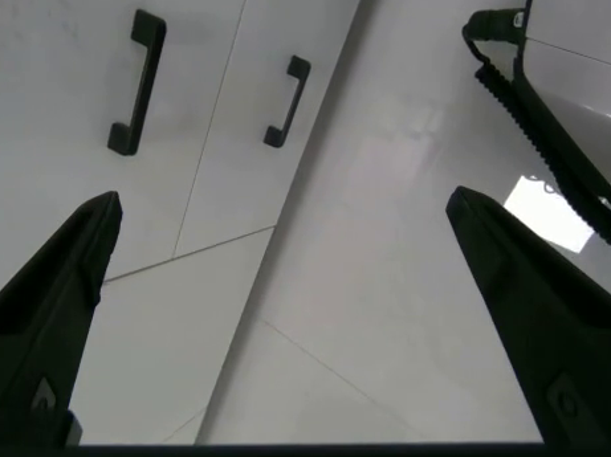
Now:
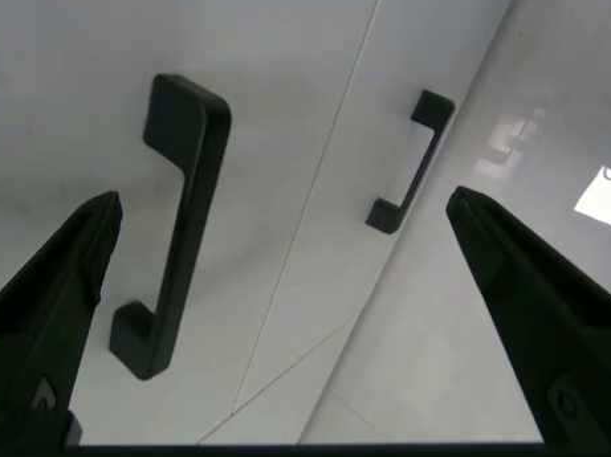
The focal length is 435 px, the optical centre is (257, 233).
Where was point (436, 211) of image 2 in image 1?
[335, 160]
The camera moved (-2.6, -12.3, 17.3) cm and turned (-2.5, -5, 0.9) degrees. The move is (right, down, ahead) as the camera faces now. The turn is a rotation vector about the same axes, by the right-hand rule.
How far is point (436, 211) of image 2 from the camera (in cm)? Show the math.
Match in image 1: (335, 160)
Lens distortion: small
Corrected for the turn = (335, 160) rotated by (2.5, 5, -0.9) degrees = (374, 137)
Disparity in y = 137 - 211 = -74 px
Pixels from centre = 137 - 233 = -96 px
Depth = (focal length × move down - pixels from centre × move ahead) / disparity = (435 × (-12.3) - (-96) × 17.3) / (-74) = (-5350.5 - (-1660.8)) / (-74) = -3689.7 / (-74) = 49.9 cm
